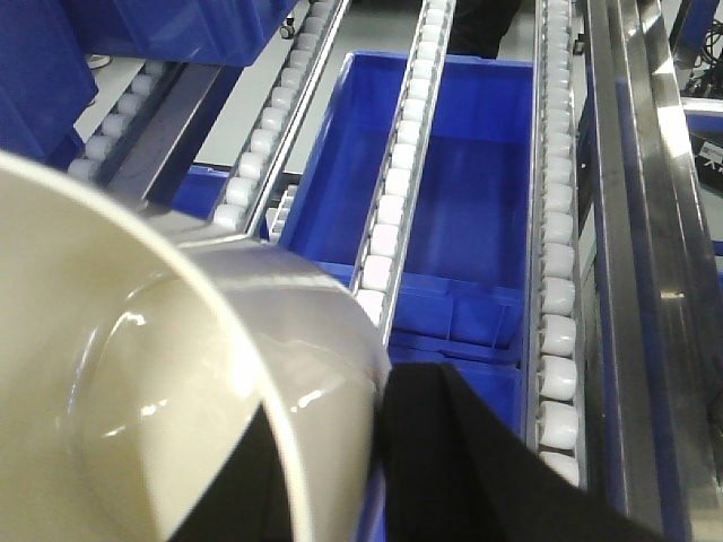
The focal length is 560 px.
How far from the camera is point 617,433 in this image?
399 mm

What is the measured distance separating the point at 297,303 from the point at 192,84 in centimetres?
57.0

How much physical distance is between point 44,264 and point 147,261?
2.4 cm

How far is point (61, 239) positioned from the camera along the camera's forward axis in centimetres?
12.8

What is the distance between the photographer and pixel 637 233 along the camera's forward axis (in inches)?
19.13

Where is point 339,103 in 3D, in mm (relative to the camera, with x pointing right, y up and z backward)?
(-42, 257, -957)

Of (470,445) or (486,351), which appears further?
(486,351)

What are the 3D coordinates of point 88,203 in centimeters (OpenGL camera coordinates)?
(-4.0, 0.7, -8.2)

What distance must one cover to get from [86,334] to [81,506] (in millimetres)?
45

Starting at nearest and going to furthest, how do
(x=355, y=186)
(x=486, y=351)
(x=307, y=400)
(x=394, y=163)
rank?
(x=307, y=400), (x=394, y=163), (x=486, y=351), (x=355, y=186)

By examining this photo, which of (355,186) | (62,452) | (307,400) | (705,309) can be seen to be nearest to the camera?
(307,400)

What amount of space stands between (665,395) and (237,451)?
37.5 cm

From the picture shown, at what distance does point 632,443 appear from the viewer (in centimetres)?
38.9

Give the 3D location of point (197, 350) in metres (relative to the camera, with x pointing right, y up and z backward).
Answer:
(-0.047, -0.027, -0.159)

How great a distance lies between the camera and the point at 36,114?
0.527 meters

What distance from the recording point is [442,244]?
886 millimetres

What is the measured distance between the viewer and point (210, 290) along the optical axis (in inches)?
2.94

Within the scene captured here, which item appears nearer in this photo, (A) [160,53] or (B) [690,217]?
(B) [690,217]

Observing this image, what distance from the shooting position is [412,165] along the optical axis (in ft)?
1.830

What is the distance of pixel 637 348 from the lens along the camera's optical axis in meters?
0.426

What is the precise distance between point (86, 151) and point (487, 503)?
58.9 cm

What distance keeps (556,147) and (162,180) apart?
0.373 metres

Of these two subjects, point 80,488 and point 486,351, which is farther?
point 486,351
